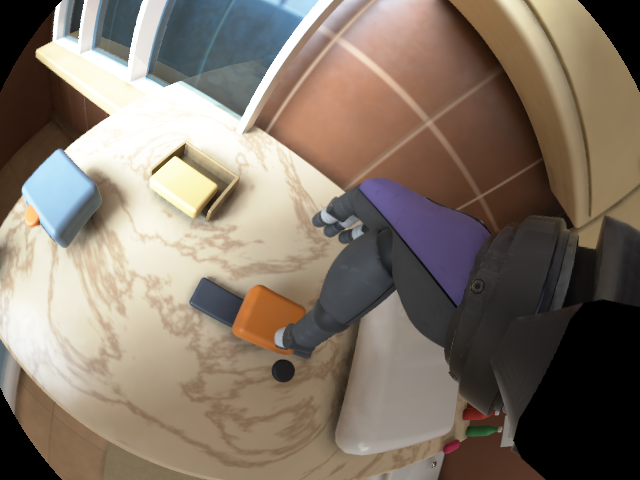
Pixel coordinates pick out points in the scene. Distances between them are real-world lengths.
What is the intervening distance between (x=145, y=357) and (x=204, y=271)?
0.538ft

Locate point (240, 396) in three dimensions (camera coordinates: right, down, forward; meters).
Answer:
(-0.119, 0.233, 0.241)

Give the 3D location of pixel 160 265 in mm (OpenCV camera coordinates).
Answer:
(-238, 38, 253)

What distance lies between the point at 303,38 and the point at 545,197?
84.0 cm

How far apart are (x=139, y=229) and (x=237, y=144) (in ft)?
0.96

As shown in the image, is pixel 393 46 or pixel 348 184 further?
pixel 348 184

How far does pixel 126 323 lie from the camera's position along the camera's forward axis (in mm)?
188

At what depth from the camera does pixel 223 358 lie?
0.26 m

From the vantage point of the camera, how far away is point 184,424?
0.17 meters

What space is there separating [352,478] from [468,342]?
1.721 feet

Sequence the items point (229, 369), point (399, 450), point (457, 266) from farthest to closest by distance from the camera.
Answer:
1. point (399, 450)
2. point (229, 369)
3. point (457, 266)

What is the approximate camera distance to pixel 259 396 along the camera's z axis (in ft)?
0.84

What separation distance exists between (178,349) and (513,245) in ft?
1.12

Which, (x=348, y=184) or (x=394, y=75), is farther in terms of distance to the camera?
(x=348, y=184)

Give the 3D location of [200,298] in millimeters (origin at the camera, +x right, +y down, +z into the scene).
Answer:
(-172, 84, 264)

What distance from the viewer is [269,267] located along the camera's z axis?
1.206ft

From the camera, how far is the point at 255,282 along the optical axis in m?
0.34

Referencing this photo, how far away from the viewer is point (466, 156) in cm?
45.3

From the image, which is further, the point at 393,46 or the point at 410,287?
the point at 393,46

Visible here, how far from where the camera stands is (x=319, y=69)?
0.39m

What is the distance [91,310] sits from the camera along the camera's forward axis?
6.18 inches

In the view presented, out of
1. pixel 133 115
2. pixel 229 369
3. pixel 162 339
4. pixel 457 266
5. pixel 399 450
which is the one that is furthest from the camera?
pixel 399 450

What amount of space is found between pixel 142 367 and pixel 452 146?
773mm
